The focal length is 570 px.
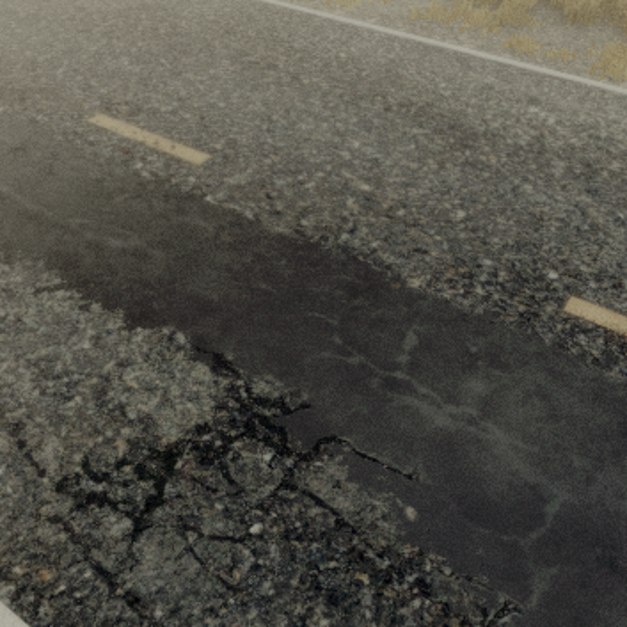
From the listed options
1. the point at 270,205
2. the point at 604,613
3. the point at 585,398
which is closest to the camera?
the point at 604,613

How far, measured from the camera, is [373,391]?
3.64 m

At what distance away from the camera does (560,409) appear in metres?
3.43

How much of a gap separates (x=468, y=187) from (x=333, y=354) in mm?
2209

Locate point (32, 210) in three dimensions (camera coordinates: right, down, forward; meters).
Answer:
(-2.39, -0.85, 5.20)

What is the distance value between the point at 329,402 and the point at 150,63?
17.1ft

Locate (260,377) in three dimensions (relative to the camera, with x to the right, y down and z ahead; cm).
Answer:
(-34, 44, 380)

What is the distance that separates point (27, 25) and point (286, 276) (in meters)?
5.91

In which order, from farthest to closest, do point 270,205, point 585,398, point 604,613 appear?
point 270,205 > point 585,398 > point 604,613

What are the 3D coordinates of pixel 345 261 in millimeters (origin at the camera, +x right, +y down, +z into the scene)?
(269, -381, 4488)

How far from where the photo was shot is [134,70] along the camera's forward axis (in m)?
6.92

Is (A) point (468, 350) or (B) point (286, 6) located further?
(B) point (286, 6)

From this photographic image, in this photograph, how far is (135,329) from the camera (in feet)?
13.7

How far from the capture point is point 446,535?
9.75 feet

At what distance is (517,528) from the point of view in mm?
2956

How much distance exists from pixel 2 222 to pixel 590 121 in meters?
5.62

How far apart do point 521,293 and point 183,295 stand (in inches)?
98.7

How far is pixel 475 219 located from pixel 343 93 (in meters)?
2.48

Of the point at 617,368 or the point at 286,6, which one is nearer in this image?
the point at 617,368

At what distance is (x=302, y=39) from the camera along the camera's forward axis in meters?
7.43

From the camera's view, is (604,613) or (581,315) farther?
(581,315)

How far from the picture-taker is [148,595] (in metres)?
2.94

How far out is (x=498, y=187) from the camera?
504cm
